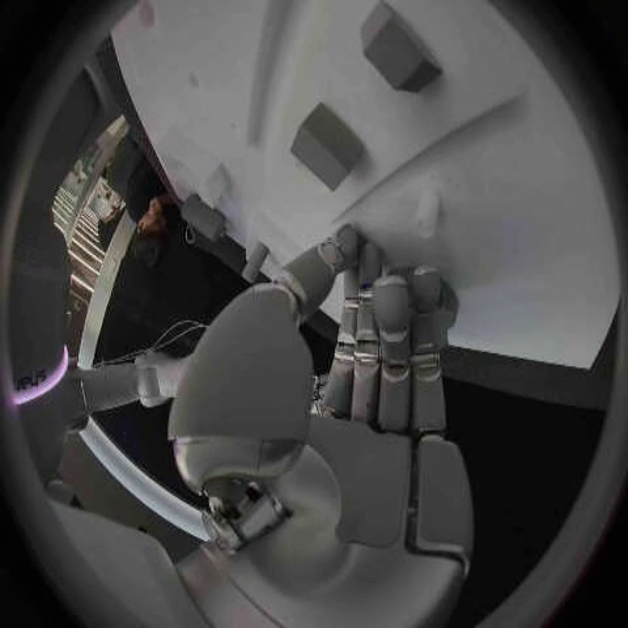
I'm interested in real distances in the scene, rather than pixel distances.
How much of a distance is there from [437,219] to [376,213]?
0.03 m

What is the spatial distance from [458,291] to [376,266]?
0.06 metres

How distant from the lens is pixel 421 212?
62mm

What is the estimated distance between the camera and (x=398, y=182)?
66mm

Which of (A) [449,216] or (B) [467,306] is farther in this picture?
(B) [467,306]

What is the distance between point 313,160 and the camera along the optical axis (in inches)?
2.09

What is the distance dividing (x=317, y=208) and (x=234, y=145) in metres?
0.07

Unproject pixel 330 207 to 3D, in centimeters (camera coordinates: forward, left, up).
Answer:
(9.9, -0.9, 5.2)

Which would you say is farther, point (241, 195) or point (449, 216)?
point (241, 195)

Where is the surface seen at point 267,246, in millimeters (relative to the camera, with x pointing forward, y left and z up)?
(181, 52, 58)

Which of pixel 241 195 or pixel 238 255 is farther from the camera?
pixel 238 255

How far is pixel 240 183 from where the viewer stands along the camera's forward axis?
0.423 feet

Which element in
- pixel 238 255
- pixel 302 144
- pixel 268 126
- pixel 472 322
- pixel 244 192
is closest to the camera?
pixel 302 144

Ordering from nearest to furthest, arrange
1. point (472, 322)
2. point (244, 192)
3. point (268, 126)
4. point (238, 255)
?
point (268, 126), point (472, 322), point (244, 192), point (238, 255)

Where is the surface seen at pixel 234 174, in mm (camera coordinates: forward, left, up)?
(121, 68, 94)

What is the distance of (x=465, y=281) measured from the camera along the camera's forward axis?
0.272 feet

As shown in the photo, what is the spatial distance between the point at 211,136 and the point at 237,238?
176 millimetres

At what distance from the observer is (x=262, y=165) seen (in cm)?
10.0

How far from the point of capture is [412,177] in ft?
0.20

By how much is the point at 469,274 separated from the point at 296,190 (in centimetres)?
11.5

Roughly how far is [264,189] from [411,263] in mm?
115

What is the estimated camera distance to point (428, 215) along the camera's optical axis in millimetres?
61

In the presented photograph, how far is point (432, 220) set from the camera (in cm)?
6.0
